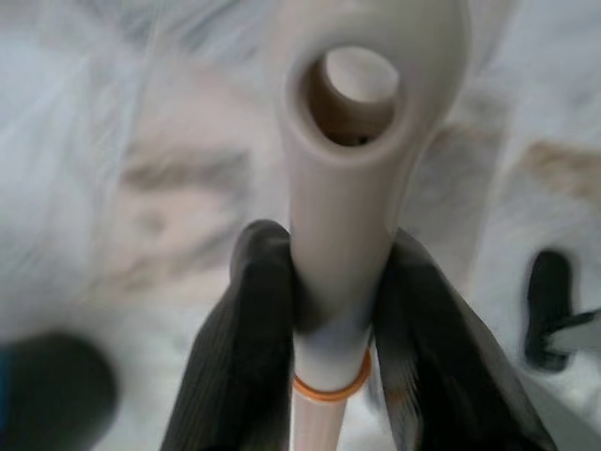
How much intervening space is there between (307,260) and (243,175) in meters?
0.615

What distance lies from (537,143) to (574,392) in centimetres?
41.1

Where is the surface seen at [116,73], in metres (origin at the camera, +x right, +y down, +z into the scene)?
(-0.345, -0.276, 0.703)

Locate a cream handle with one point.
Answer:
[356, 141]

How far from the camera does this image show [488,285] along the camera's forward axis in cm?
63.4

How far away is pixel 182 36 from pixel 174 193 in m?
0.285

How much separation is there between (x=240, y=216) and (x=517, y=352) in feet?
1.687

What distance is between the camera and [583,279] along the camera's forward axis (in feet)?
2.050

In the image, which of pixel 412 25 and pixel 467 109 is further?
pixel 467 109

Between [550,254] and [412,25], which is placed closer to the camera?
[412,25]

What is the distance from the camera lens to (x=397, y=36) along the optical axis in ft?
0.308

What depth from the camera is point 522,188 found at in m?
0.636

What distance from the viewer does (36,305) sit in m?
0.757

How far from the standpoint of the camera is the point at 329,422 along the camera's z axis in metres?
0.117

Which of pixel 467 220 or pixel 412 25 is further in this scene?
pixel 467 220

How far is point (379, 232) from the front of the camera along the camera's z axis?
7.3 centimetres

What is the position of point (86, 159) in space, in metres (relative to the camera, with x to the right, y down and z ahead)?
(-0.400, -0.118, 0.702)

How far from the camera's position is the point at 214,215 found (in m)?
0.674
